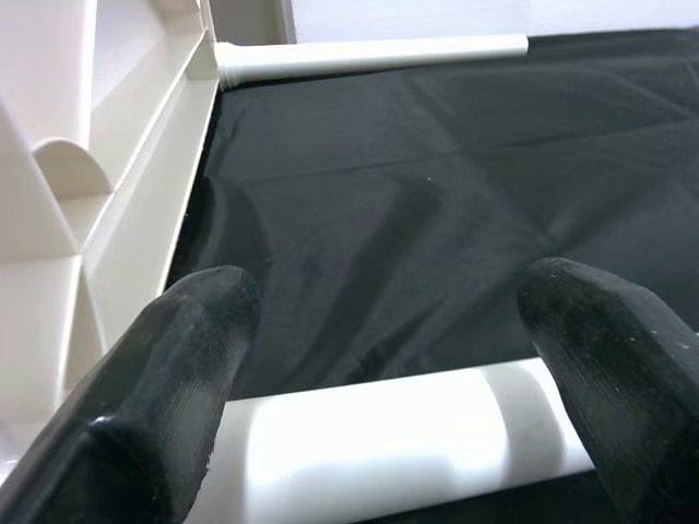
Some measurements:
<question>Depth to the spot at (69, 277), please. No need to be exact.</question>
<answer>About 11 centimeters</answer>
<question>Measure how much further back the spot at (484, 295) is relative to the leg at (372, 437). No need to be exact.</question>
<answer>About 10 centimeters</answer>
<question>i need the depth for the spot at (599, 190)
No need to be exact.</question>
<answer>About 28 centimeters</answer>
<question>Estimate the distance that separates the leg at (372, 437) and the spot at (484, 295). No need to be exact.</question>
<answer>About 11 centimeters</answer>
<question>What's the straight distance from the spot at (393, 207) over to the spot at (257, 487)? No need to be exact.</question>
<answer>About 20 centimeters</answer>
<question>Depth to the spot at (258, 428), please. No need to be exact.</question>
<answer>About 11 centimeters</answer>
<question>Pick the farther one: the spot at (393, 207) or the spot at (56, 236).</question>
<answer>The spot at (393, 207)</answer>
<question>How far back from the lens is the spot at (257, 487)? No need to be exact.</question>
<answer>About 10 centimeters</answer>
